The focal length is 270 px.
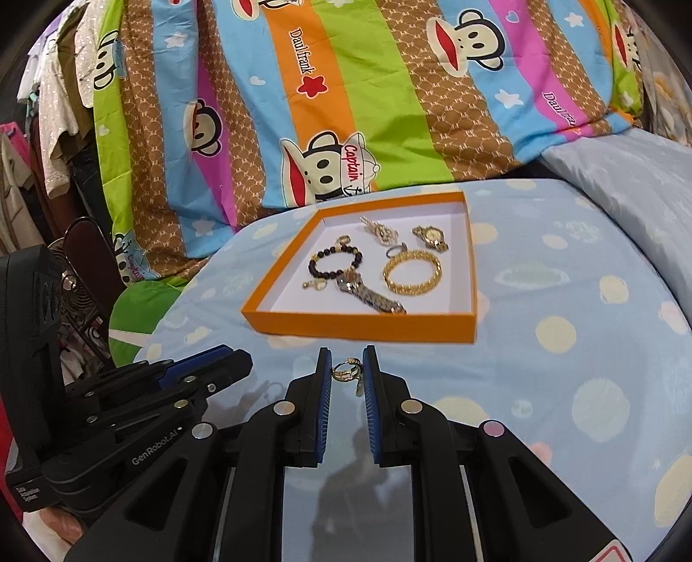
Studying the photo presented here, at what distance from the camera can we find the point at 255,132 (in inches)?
21.42

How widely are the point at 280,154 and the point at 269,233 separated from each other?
0.730 feet

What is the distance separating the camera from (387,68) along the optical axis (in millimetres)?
433

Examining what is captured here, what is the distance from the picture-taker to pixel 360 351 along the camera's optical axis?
205 mm

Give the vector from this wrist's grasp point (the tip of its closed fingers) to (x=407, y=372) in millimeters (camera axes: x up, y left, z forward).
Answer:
(-20, -41, 49)

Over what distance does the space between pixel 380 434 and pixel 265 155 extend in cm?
63.9

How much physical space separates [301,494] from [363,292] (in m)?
0.18

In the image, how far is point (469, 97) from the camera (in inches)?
15.77

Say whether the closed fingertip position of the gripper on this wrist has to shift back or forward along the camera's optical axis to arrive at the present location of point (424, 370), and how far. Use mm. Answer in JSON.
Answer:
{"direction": "forward", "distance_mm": 46}

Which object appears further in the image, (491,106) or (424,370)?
(491,106)

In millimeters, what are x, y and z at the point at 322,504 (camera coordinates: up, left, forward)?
(-128, 15, 123)

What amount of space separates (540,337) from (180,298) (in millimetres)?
483

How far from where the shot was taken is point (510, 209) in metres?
0.29

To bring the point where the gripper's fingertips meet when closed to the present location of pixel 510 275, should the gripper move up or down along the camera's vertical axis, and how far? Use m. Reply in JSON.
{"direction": "up", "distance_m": 0.050}

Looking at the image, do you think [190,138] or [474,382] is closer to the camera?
[474,382]

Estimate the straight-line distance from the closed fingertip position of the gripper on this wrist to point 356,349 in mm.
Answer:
79

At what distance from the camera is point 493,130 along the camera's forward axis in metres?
0.39

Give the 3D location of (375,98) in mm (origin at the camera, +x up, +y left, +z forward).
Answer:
(406, -58, 459)

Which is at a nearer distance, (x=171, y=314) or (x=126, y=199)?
(x=171, y=314)

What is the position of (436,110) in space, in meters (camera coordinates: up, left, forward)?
(0.358, -0.176, 0.424)

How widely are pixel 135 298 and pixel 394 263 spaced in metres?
0.59

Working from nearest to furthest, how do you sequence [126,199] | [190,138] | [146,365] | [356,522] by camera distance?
[356,522] → [146,365] → [126,199] → [190,138]

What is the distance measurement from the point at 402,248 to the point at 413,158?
0.30 m

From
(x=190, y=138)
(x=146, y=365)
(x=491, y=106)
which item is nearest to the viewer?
(x=146, y=365)

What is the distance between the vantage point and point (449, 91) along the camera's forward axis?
417 millimetres

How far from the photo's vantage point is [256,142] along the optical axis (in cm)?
55.5

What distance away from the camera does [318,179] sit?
51.6 centimetres
